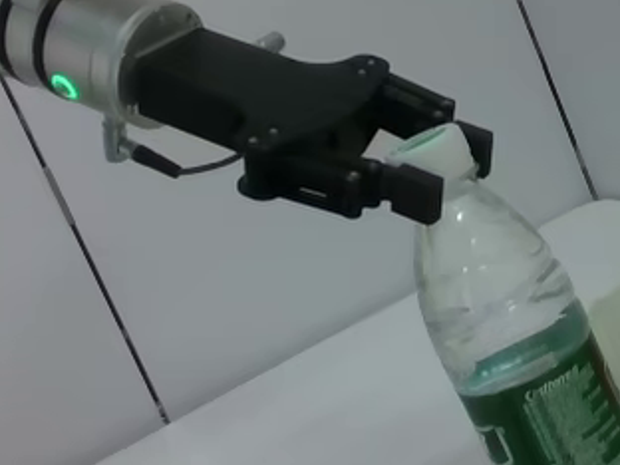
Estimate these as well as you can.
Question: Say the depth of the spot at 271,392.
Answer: Maybe 90.2 centimeters.

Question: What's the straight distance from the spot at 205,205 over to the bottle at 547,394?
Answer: Just about 51.0 centimeters.

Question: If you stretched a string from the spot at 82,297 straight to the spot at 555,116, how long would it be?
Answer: My estimate is 41.5 centimeters.

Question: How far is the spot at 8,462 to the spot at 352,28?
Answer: Estimated: 41.4 centimeters.

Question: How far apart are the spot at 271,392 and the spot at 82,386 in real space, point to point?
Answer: I get 14.1 centimeters.

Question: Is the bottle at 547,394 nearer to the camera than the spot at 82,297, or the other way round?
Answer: It looks like the bottle at 547,394 is nearer.

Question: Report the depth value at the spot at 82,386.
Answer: Maybe 92.6 centimeters.

